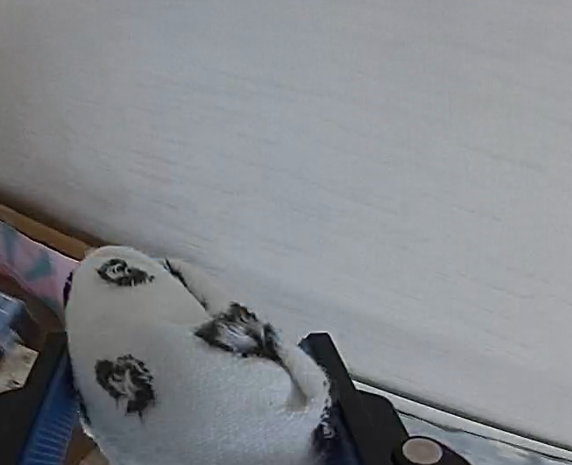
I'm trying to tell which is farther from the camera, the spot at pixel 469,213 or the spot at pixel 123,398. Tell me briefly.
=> My answer is the spot at pixel 469,213.
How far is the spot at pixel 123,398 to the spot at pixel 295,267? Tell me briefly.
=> Best guess: 6.5 inches.
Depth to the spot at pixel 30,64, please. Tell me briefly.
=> Depth: 8.2 inches.
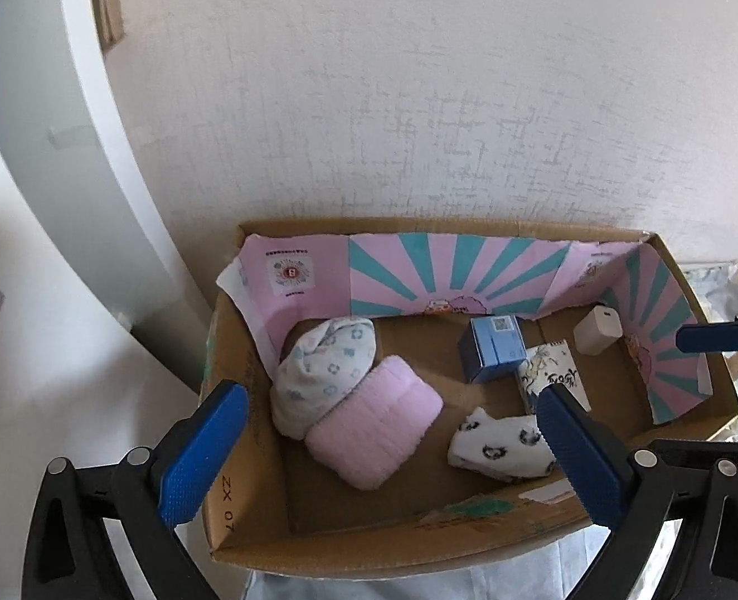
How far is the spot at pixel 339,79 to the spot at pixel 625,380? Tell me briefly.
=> Best guess: 12.4 inches.
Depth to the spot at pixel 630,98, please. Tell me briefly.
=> Depth: 5.6 inches.
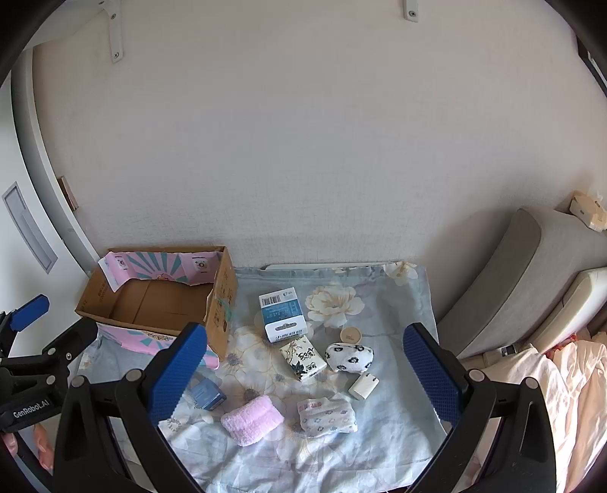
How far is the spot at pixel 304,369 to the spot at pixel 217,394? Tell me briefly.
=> Best guess: 5.2 inches.
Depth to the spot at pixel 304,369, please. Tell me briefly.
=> Depth: 12.2 inches.
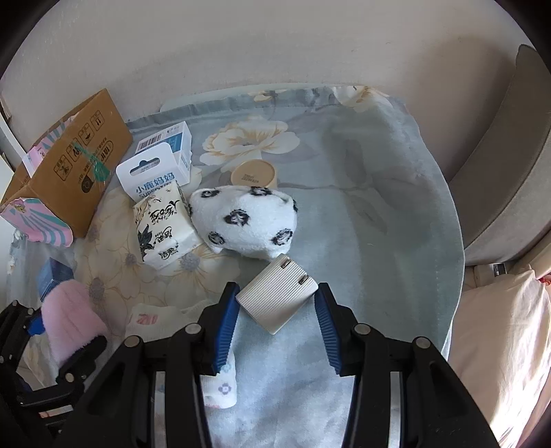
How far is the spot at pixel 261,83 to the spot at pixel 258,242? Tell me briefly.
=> Best guess: 8.0 inches.
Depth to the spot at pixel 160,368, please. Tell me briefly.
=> Depth: 2.4 inches.
